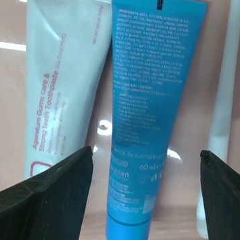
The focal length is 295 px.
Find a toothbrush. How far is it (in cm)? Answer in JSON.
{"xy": [232, 66], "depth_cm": 15.3}
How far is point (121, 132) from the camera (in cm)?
15.9
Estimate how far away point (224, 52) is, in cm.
15.2
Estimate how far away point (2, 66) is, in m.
0.17
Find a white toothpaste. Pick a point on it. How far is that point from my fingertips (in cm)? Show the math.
Where the fingertips would meet: pixel (144, 155), depth ≈ 14.9 cm
White toothpaste: pixel (67, 72), depth ≈ 15.4 cm
Forward = object depth - fingertip depth = 15.4 - 14.9 = 0.5 cm
Right of the fingertips ≈ -4.1 cm
Down from the fingertips ≈ -4.3 cm
Total distance = sqrt(forward^2 + right^2 + down^2) = sqrt(0.5^2 + (-4.1)^2 + (-4.3)^2) = 6.0 cm
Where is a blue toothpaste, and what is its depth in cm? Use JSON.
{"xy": [155, 86], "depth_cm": 15.1}
